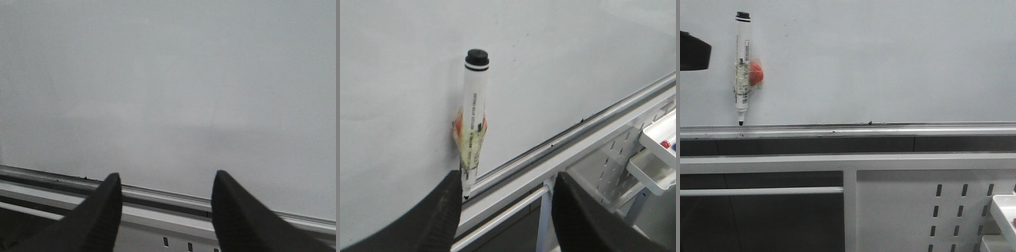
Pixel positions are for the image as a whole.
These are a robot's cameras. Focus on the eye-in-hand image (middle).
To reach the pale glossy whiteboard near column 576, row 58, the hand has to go right.
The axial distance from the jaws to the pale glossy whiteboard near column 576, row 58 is 15.2 centimeters.
